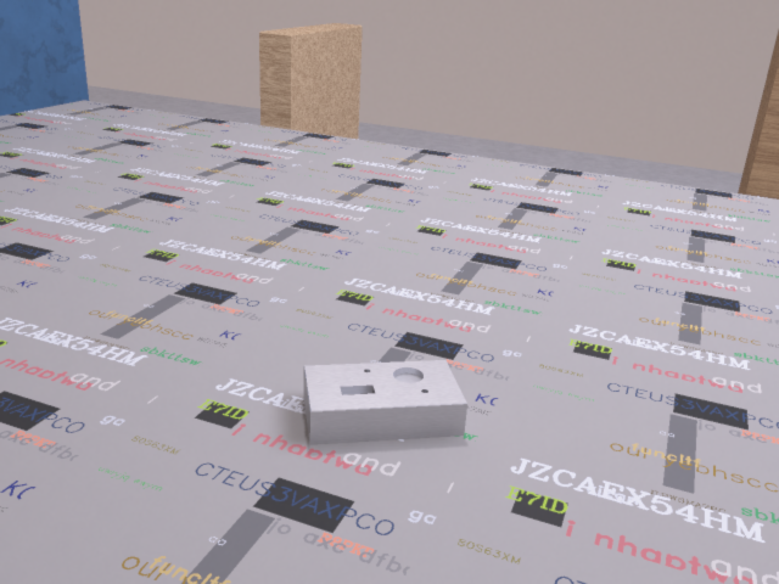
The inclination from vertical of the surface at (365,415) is 1°.
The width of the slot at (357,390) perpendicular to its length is 0.4 in.
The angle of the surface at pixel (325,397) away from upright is 90°.
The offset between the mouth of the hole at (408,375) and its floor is 0.2 in.
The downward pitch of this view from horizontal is 24°.
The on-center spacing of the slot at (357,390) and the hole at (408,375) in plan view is 1.5 in.
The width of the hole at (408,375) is 0.8 in.
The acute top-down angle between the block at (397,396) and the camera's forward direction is 79°.
